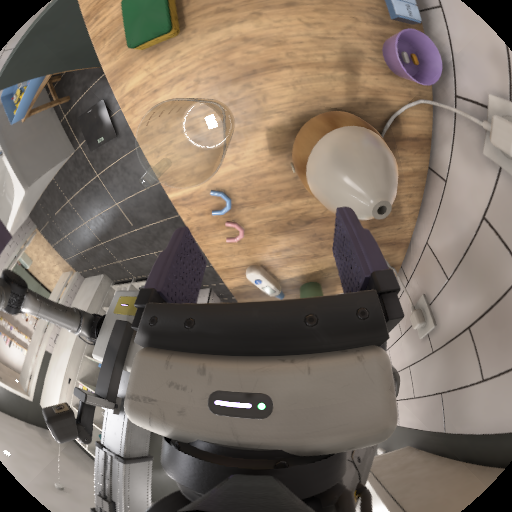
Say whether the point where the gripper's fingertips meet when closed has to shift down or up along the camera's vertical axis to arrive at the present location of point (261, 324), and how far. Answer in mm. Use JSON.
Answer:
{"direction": "down", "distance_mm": 35}

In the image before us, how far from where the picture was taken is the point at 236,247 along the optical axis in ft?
1.377

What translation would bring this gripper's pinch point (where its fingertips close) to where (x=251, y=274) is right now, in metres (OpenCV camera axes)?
(-0.015, 0.054, 0.312)

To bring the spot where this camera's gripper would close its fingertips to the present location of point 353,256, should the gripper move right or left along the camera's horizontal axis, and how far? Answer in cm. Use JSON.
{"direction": "right", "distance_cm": 4.1}

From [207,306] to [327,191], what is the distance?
163 millimetres

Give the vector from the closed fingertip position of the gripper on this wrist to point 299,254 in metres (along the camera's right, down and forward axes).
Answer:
(0.091, 0.009, 0.296)

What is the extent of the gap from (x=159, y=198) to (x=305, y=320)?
1486mm

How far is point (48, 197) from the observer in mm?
1171

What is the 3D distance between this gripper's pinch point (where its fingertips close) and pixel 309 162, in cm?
11.9

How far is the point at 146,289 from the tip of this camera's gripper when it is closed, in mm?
79

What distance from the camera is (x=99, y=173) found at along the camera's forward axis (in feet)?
3.560

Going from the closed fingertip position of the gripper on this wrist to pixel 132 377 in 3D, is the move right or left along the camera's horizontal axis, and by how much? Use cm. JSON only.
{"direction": "left", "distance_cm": 5.0}

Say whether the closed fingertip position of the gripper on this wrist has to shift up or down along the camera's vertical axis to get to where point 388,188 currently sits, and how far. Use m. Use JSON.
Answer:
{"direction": "up", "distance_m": 0.047}

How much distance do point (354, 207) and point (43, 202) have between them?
8.874ft

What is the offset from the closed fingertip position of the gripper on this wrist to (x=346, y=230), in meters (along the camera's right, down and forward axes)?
(0.042, -0.001, -0.035)

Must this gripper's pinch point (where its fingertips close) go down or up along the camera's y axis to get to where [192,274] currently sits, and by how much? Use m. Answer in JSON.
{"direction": "down", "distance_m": 0.024}

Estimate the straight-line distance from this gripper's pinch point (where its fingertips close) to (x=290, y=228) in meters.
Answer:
0.255

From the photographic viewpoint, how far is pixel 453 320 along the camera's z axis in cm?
21.9

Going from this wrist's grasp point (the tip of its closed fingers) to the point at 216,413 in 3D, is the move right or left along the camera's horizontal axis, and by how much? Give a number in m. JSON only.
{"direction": "left", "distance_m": 0.016}

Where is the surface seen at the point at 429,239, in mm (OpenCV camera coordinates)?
(357, -34, 295)
